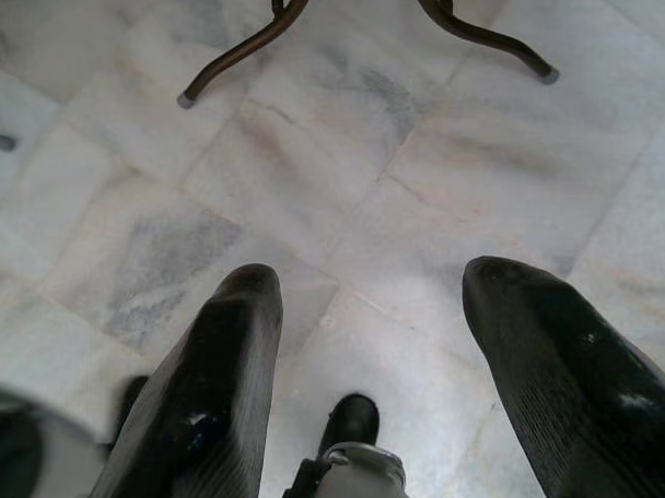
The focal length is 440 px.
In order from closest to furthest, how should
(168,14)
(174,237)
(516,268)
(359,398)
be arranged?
1. (516,268)
2. (359,398)
3. (174,237)
4. (168,14)

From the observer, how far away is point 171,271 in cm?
69.6

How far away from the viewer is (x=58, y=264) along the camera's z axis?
0.718m

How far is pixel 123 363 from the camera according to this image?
67.0cm

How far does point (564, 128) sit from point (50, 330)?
0.875m

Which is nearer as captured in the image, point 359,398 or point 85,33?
point 359,398

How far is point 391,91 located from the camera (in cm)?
73.8

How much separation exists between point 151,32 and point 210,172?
34.2cm

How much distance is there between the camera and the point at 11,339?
27.32 inches

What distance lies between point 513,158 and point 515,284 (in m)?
0.683

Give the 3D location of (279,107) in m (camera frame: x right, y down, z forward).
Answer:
(-0.090, -0.240, 0.749)

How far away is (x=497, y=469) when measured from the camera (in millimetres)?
604

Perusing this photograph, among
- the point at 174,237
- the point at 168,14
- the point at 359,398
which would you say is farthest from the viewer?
the point at 168,14

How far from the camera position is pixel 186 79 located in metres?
0.792

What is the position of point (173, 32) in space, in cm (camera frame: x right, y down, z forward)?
(-30.2, -41.2, 83.3)

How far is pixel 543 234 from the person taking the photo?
672mm

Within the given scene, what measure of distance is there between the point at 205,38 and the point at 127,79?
0.163 metres

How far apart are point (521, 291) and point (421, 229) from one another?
614mm

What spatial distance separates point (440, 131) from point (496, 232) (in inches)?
7.25

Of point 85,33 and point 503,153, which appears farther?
point 85,33

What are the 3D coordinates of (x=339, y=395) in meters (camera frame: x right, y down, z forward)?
(0.010, 0.210, 0.635)

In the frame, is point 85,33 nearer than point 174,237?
No

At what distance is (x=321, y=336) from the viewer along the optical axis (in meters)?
0.656
